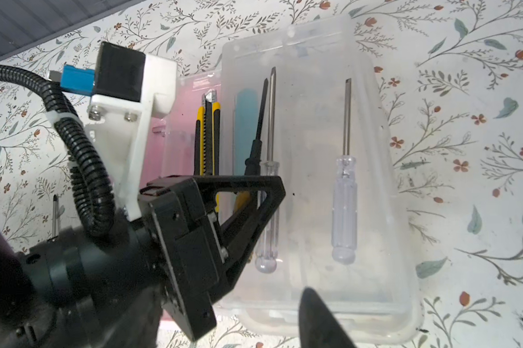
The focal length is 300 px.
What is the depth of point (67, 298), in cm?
13.6
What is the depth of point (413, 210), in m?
0.31
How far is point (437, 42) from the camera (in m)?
0.37
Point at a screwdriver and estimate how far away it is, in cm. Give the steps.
Location: (344, 229)
Endpoints: (344, 264), (345, 80)
Size in pixels = √((345 - 344)² + (264 - 80)²) = 184 px
Real size ≈ 14.0 cm
Distance from the camera = focal length × real size / size in pixels = 300 × 14.0 / 184 = 22.8 cm
